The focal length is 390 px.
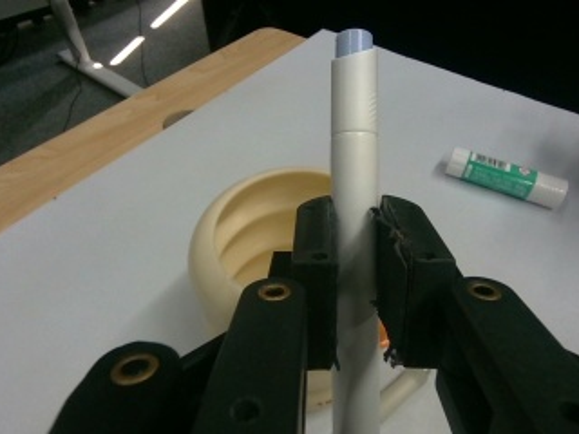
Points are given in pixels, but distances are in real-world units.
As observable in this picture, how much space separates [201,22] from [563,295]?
207.3 cm

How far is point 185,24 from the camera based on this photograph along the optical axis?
1.948 metres

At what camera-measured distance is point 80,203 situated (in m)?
0.318

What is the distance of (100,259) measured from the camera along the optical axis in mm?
283

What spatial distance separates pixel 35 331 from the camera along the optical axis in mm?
248

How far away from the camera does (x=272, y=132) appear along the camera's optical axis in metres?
0.382

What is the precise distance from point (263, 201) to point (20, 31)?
85.20 inches

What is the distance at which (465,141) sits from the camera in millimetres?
379

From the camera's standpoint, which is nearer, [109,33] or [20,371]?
[20,371]

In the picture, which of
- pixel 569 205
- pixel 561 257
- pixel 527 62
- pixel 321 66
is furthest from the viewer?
pixel 527 62

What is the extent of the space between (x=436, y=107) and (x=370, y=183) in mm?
374

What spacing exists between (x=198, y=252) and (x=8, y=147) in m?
1.457

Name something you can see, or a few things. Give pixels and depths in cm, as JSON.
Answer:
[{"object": "white marker", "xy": [355, 127], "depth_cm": 9.1}]

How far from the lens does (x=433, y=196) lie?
0.328m

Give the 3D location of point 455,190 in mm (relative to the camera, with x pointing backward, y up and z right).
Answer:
(-333, 23, 145)

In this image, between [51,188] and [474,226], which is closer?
[474,226]

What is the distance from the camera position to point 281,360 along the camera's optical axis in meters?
0.057

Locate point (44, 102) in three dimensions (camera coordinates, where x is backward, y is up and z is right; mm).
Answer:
(-1493, 419, -889)
